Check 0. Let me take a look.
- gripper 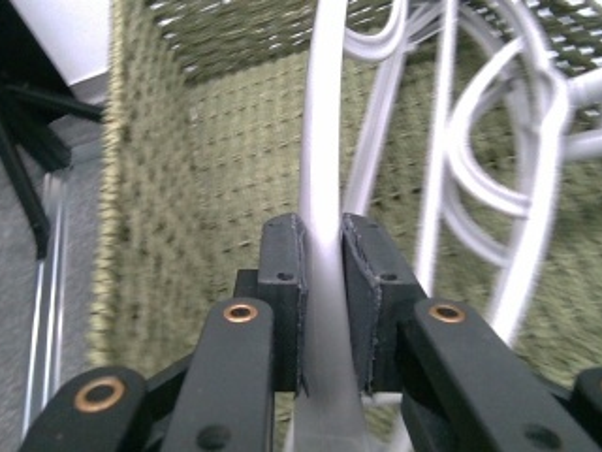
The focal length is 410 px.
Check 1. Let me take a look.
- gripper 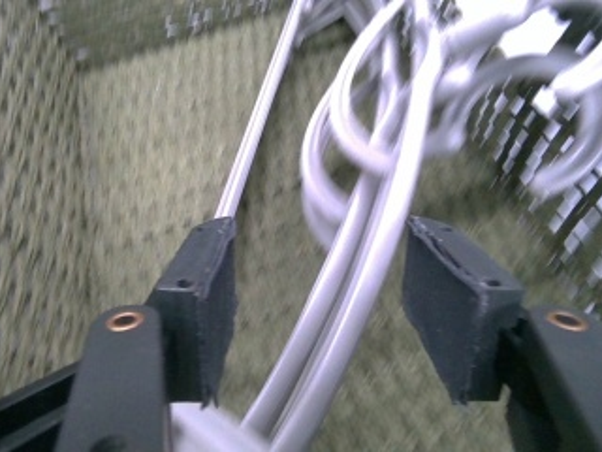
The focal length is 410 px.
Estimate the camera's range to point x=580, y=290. Approximately 21.6 cm
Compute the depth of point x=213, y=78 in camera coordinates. Approximately 31.7 cm
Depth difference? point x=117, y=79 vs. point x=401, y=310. Approximately 10.8 cm
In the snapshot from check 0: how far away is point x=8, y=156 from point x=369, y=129 Approximately 109.9 cm
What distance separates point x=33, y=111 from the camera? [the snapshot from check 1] Approximately 23.1 cm
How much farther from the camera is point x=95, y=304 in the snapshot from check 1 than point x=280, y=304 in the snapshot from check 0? 15.4 cm
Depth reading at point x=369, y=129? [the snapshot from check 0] Approximately 27.4 cm
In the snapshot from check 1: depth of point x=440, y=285 Approximately 8.5 cm
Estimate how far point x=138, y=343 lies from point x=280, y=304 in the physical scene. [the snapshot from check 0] Approximately 7.2 cm
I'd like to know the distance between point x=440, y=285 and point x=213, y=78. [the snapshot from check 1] Approximately 28.2 cm
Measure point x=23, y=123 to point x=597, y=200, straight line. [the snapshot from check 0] Approximately 126.0 cm
